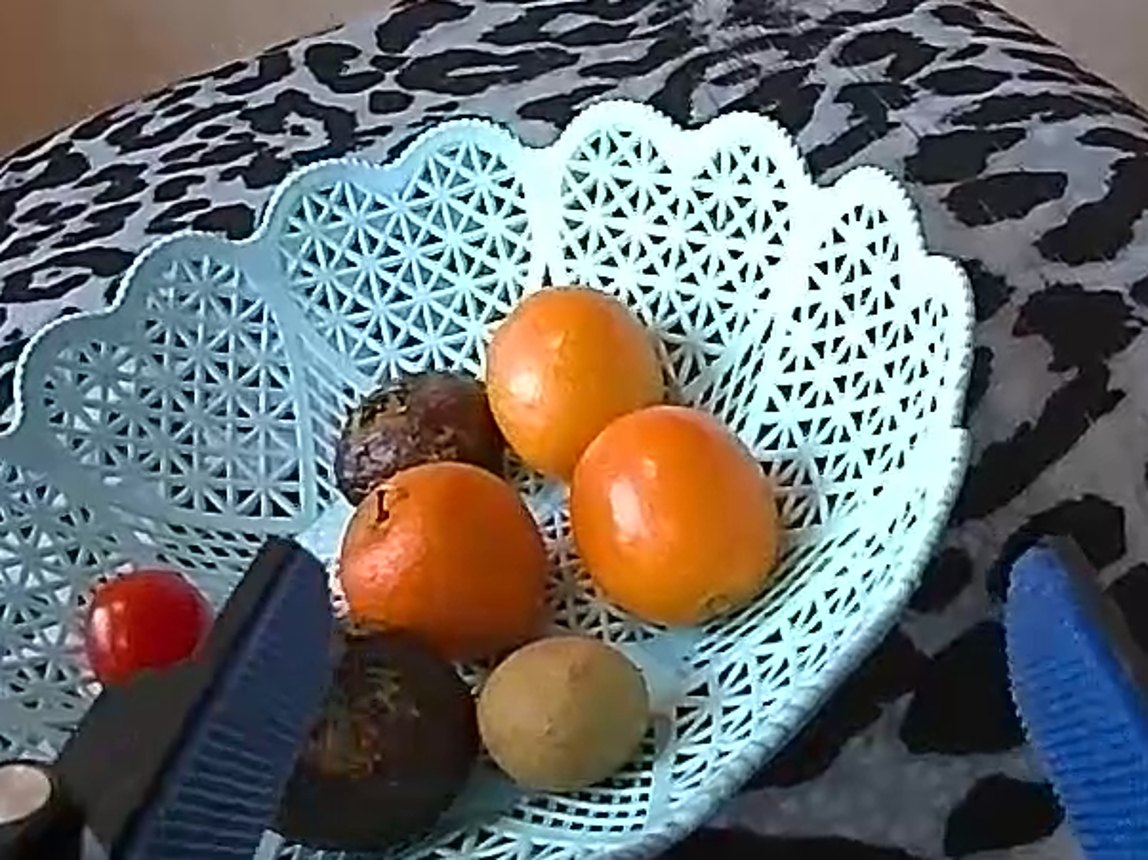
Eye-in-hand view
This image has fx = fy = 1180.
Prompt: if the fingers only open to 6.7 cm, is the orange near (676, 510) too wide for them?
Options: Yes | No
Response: No

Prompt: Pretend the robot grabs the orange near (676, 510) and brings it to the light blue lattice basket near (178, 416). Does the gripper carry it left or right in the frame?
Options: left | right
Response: left

